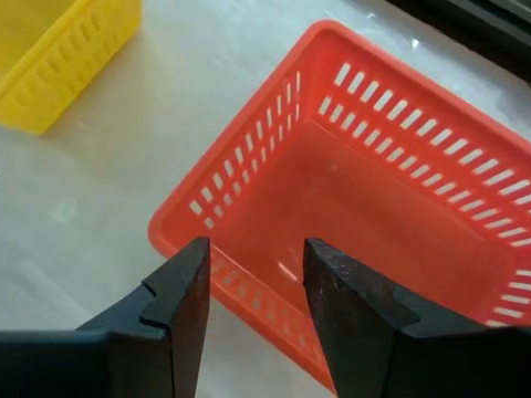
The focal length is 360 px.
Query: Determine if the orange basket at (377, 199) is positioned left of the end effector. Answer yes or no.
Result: no
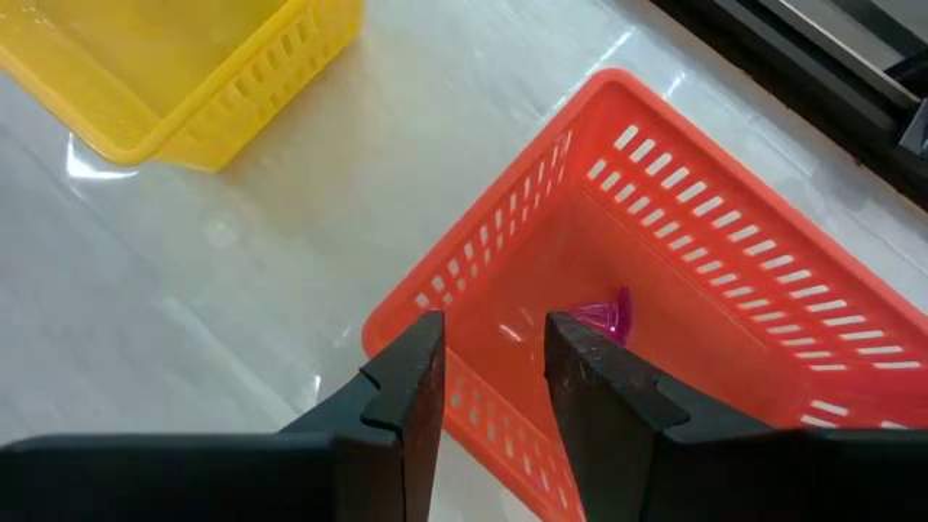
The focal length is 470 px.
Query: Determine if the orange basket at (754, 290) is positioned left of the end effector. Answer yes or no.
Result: no
